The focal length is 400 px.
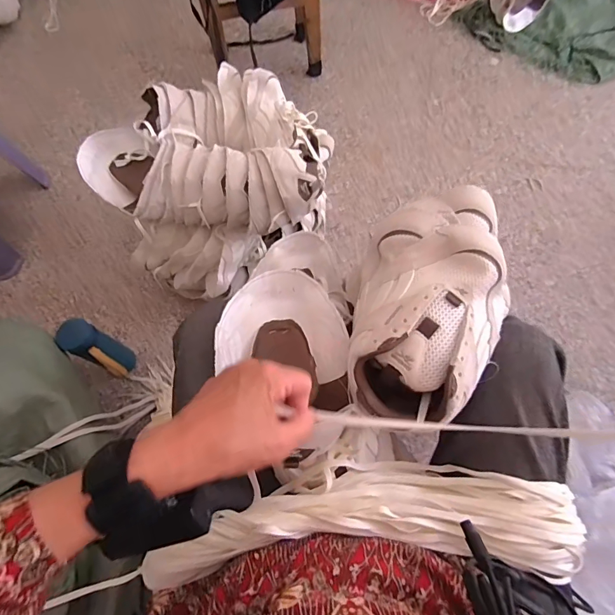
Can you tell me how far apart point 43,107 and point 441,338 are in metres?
1.403

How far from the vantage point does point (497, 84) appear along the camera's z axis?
3.926ft

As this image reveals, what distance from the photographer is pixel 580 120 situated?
1147 mm

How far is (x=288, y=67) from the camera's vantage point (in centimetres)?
127.7

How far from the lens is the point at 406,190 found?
1.062 m

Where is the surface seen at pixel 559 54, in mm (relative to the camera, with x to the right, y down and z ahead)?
(764, -768, 1228)

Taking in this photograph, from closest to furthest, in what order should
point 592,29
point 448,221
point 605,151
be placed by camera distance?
point 448,221, point 605,151, point 592,29

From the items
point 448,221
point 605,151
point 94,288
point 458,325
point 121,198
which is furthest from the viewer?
point 605,151

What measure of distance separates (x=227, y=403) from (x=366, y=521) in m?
0.219

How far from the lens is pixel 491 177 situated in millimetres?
1078

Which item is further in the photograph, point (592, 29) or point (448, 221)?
point (592, 29)

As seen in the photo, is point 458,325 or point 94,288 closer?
point 458,325

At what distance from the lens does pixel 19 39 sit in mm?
1332

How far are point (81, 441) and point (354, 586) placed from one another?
49.4 cm

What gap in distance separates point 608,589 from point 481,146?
1037 millimetres

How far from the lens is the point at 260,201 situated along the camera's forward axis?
684mm

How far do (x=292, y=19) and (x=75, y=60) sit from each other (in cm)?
72.2

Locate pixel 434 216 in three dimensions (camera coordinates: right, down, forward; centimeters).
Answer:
(13.4, -9.6, 42.4)

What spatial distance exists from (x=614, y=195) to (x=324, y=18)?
41.00 inches

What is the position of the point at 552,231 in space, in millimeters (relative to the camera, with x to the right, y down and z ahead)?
(615, -191, 1015)

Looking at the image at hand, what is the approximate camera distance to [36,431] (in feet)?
2.008

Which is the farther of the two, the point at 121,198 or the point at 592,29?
the point at 592,29

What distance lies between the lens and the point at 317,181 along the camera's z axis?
0.677m
